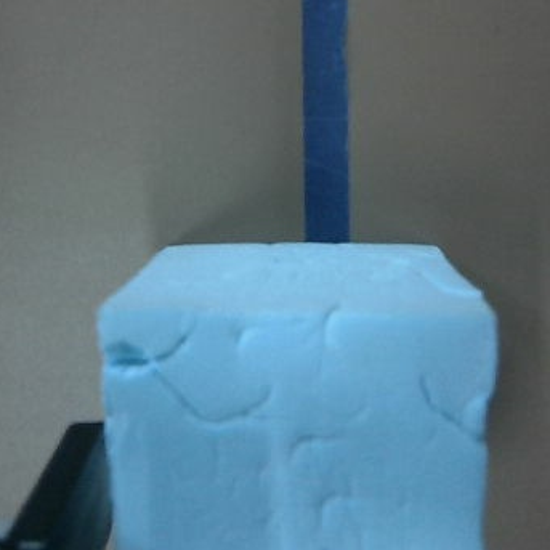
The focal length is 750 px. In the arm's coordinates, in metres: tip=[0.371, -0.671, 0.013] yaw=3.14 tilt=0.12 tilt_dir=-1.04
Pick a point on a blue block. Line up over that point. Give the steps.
Blue block: at (297, 390)
Spot straight below the gripper: (329, 435)
Offset right in the picture ≈ -0.004 m
Offset up in the picture ≈ 0.025 m
Picture right, in the arm's axes = (cos(yaw), sin(yaw)) = (cos(3.14), sin(3.14)) = (-1.000, 0.002)
Picture up, in the arm's axes = (-sin(yaw), cos(yaw)) = (-0.002, -1.000)
Move = offset right * picture right + offset up * picture up = -0.004 * (-1.000, 0.002) + 0.025 * (-0.002, -1.000) = (0.004, -0.025) m
Target = tip + move = (0.371, -0.671) + (0.004, -0.025) = (0.375, -0.696) m
Length of the move = sqrt(0.004^2 + (-0.025)^2) = 0.025 m
Lined up already (within 0.02 m)? 0.025 >= 0.02, so no
